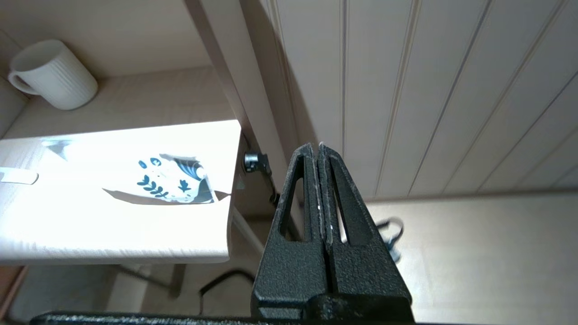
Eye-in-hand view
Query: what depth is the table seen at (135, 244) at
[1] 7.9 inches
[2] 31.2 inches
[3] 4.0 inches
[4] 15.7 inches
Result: [4]
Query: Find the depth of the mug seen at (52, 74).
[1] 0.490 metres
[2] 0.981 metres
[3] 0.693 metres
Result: [1]
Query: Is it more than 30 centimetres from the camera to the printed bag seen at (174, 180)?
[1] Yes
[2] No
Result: [1]
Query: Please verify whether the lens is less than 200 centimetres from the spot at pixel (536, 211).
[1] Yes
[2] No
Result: [1]
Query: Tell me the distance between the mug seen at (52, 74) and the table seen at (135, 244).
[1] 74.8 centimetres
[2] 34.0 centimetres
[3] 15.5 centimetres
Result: [2]
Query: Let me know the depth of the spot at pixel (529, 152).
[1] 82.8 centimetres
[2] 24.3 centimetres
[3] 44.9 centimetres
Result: [1]
